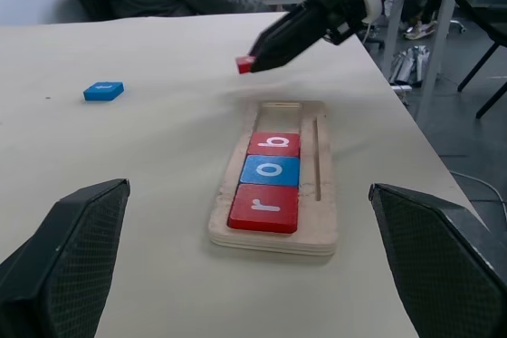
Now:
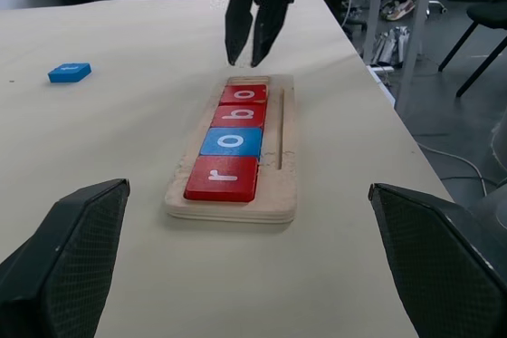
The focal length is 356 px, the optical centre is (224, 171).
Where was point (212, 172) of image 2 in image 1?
[254, 201]
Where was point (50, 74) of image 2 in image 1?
[85, 92]
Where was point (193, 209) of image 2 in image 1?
[237, 238]
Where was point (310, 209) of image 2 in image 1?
[351, 242]
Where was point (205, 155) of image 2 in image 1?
[245, 183]
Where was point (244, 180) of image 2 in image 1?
[286, 211]
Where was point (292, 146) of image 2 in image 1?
[330, 176]
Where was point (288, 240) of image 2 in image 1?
[331, 273]
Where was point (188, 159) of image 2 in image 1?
[229, 187]
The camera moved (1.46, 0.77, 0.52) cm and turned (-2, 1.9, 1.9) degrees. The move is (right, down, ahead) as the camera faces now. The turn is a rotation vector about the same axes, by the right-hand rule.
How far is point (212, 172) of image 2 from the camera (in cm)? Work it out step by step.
Match in image 1: (254, 201)
Lens distortion: small
Without the rotation = (254, 201) rotated by (2, -1.9, -1.9) degrees = (243, 188)
Parallax in x = 243 - 212 = 31 px
Pixels from centre = 243 - 224 = 19 px
Depth = (focal length × move right - pixels from centre × move ahead) / parallax = (356 × 1.46 - 19 × 0.52) / 31 = (519.76 - 9.88) / 31 = 509.88 / 31 = 16.4 cm
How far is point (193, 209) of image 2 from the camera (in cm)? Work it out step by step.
Match in image 1: (237, 238)
Lens distortion: small
Without the rotation = (237, 238) rotated by (2, -1.9, -1.9) degrees = (227, 225)
Parallax in x = 227 - 193 = 34 px
Pixels from centre = 227 - 224 = 3 px
Depth = (focal length × move right - pixels from centre × move ahead) / parallax = (356 × 1.46 - 3 × 0.52) / 34 = (519.76 - 1.56) / 34 = 518.2 / 34 = 15.2 cm
